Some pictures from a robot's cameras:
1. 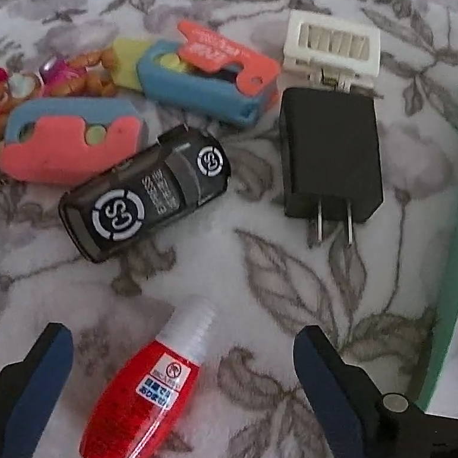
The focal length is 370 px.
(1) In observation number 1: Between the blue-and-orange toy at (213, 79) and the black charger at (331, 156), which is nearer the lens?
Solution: The black charger.
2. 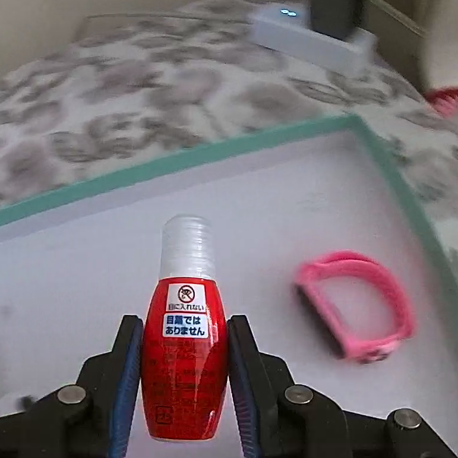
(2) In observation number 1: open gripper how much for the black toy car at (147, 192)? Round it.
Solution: About 1 inch.
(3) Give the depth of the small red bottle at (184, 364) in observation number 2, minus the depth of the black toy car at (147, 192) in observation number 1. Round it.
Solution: -1 inch.
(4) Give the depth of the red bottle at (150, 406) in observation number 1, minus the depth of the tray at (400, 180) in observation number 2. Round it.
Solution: -3 inches.
